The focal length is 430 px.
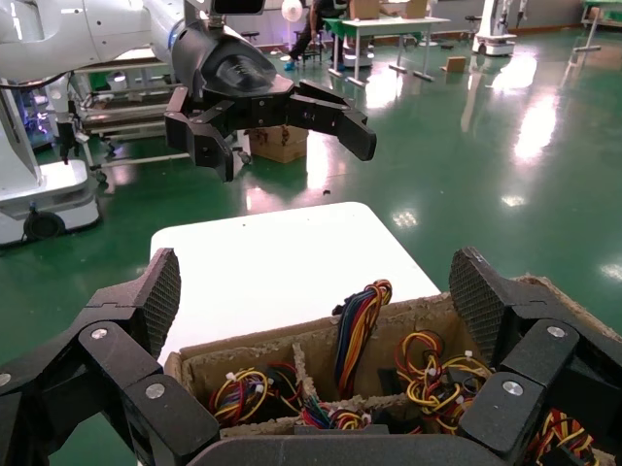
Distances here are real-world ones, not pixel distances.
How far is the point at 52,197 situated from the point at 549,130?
12.533 feet

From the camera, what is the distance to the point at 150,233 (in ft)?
7.764

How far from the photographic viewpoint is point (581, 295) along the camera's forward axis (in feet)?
6.337

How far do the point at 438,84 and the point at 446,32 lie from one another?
137.48 inches

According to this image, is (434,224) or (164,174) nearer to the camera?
(434,224)

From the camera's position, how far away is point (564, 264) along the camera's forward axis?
83.70 inches

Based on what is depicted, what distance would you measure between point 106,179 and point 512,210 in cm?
272.1

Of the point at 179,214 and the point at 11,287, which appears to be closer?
the point at 11,287

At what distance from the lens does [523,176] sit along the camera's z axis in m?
2.971

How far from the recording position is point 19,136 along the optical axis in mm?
2078

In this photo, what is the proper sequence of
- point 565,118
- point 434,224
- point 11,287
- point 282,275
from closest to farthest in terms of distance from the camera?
point 282,275
point 11,287
point 434,224
point 565,118

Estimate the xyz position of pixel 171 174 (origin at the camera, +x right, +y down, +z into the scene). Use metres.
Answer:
(-1.020, -0.428, 3.039)

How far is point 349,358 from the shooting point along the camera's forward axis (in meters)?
0.403

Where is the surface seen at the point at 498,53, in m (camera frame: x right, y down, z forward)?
(2.859, -2.753, 6.685)

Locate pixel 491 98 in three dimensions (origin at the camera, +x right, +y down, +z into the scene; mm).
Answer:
(1906, -1429, 4624)

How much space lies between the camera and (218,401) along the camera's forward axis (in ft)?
1.073

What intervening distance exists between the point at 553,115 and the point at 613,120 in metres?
0.476

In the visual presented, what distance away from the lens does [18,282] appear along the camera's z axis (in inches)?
78.22

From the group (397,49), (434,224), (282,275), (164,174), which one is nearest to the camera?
(282,275)

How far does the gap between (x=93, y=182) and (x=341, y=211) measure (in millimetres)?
1870

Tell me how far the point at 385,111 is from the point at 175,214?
2589 mm

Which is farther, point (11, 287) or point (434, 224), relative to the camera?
point (434, 224)

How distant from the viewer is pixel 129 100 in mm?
3141
